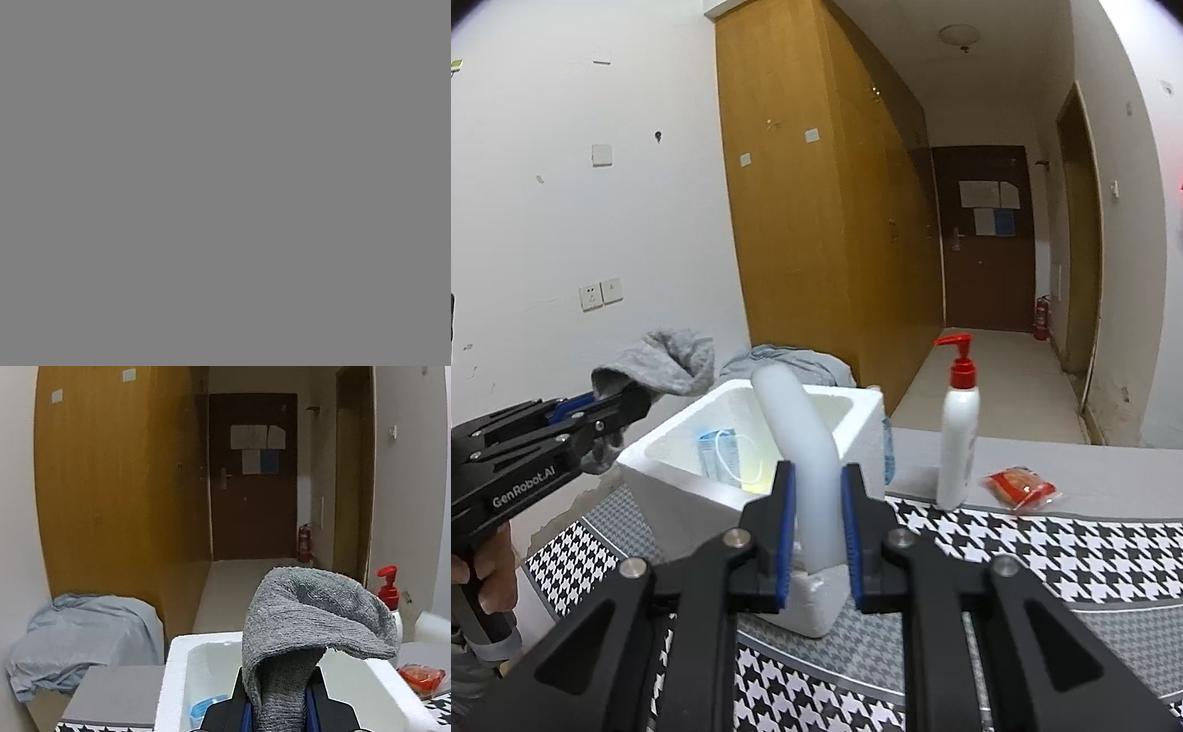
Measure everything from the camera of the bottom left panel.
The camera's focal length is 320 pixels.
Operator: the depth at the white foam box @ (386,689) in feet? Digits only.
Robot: 0.6
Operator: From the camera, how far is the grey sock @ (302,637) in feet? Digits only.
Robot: 0.3
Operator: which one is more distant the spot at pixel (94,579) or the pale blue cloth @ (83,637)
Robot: spot at pixel (94,579)
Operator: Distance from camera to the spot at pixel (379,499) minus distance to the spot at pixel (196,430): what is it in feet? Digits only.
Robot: -2.9
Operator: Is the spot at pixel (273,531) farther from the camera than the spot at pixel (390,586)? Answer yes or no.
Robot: yes
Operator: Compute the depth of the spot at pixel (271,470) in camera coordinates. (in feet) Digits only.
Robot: 12.4
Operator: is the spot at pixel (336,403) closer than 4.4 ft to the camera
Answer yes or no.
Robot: no
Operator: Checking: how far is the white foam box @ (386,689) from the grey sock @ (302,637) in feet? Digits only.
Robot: 0.5
